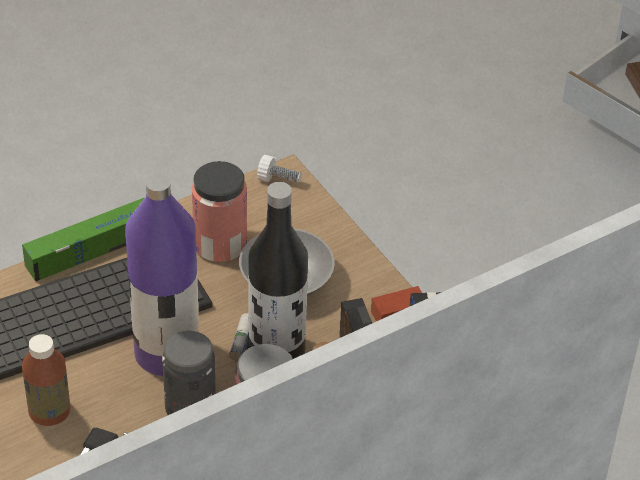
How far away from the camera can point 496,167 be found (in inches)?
146.18

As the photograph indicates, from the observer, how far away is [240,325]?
7.691 feet

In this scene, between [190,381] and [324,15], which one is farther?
[324,15]

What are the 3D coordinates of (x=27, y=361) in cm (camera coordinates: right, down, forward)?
(-36.8, 15.3, 217.8)

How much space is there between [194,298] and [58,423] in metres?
0.239

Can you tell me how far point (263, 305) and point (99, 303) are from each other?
274mm

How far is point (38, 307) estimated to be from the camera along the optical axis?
2.360m

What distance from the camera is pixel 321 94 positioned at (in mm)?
3867

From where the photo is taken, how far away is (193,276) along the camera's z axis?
7.238 feet

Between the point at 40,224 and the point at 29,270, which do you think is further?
the point at 40,224

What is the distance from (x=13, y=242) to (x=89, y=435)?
53.71 inches

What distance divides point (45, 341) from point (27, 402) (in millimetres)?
107

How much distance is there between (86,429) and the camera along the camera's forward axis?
223.6 cm

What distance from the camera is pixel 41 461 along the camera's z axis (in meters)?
2.197

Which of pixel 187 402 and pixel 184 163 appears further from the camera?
pixel 184 163

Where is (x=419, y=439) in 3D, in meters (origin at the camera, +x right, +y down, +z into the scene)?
(0.107, 0.214, 1.858)

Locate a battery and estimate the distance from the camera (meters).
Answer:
[240,338], 2.325 meters

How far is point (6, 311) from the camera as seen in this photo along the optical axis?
2.353 meters
